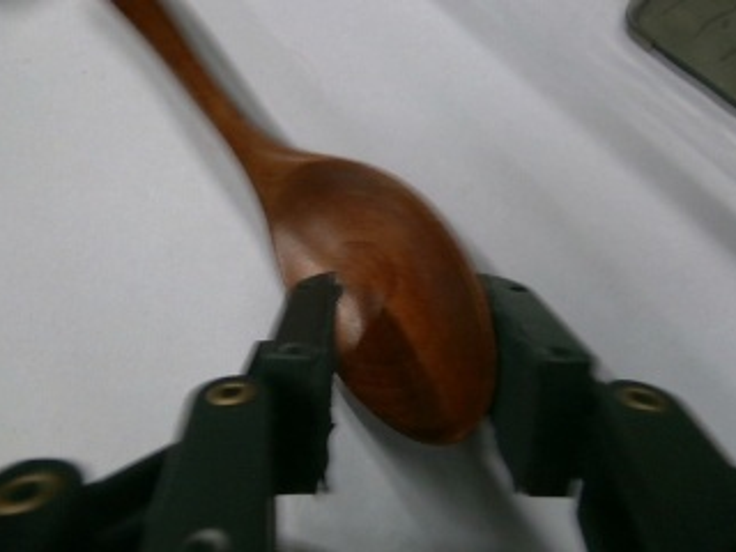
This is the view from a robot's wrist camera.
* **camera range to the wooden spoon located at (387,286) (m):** 0.088
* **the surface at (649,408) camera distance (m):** 0.064
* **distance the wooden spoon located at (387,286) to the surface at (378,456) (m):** 0.039
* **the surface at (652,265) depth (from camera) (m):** 0.112
